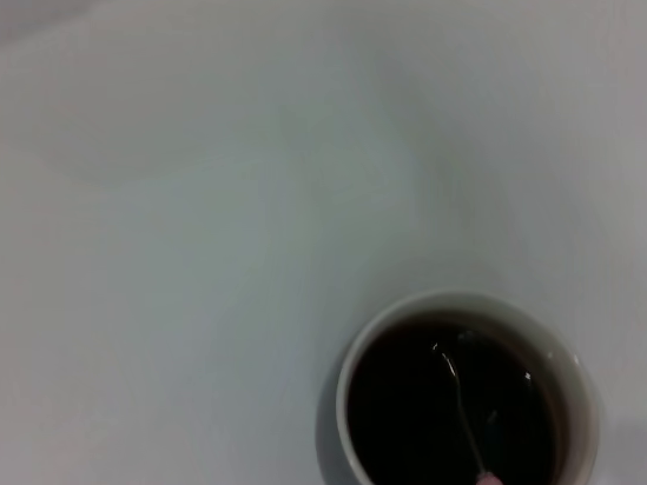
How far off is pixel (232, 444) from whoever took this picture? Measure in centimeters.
28.7

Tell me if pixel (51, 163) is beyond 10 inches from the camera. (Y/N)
Y.

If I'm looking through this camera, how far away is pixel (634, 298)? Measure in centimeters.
31.5

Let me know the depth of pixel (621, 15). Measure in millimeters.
369

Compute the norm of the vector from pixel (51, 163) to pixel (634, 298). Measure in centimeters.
26.9

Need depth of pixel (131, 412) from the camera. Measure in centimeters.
29.1

